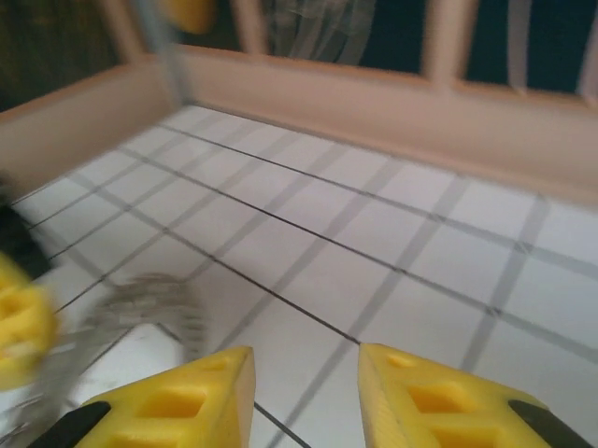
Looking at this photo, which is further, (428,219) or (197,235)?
(197,235)

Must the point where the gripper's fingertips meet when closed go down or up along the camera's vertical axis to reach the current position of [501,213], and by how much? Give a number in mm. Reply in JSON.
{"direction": "up", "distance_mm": 53}

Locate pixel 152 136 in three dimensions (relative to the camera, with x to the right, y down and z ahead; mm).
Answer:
(-291, -182, 732)

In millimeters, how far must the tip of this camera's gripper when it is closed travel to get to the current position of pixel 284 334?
284

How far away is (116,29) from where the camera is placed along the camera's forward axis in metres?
0.728

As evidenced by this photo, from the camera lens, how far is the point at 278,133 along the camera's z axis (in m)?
0.680

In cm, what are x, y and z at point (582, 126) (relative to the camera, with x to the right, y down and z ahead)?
(32.9, -11.8, 42.3)

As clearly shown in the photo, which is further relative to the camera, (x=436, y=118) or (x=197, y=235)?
(x=436, y=118)

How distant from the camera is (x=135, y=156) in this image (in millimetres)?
683

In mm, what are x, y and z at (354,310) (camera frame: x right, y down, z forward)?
(57, 85, 378)

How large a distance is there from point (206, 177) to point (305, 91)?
0.236m

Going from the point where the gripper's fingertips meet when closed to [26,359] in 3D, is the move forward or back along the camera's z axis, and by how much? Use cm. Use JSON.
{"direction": "forward", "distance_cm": 6.4}

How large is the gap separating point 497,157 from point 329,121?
11.17 inches

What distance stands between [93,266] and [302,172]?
12.58 inches

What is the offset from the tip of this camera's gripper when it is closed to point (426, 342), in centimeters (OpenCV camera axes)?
(11.7, 7.2, 25.0)

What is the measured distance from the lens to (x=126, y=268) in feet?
1.529

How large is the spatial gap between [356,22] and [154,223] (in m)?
0.407

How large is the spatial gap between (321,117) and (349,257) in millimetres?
331

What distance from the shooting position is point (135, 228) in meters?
0.523

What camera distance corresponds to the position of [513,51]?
0.424 metres

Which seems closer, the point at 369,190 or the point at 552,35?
the point at 552,35

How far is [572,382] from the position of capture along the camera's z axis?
0.301 meters

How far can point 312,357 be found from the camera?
34.7 centimetres

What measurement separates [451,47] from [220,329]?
1.441ft

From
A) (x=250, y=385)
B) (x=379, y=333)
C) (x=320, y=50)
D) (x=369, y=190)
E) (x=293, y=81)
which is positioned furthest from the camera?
(x=293, y=81)

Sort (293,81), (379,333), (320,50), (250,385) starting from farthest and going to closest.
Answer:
(293,81), (320,50), (379,333), (250,385)

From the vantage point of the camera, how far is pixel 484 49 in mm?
441
